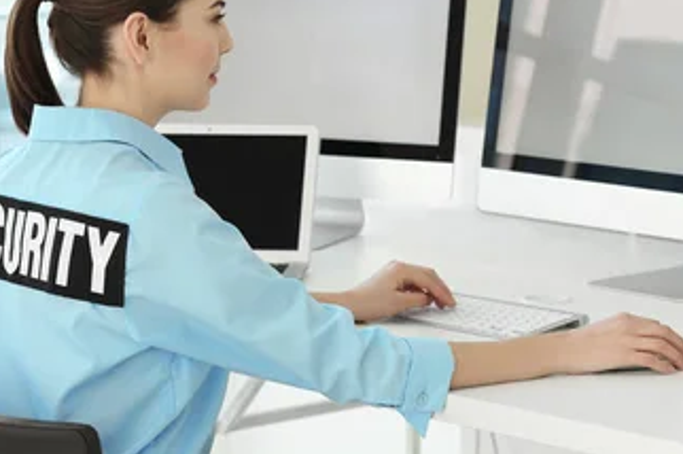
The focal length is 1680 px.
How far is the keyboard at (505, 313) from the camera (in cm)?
183.0
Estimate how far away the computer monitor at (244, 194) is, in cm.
207.6
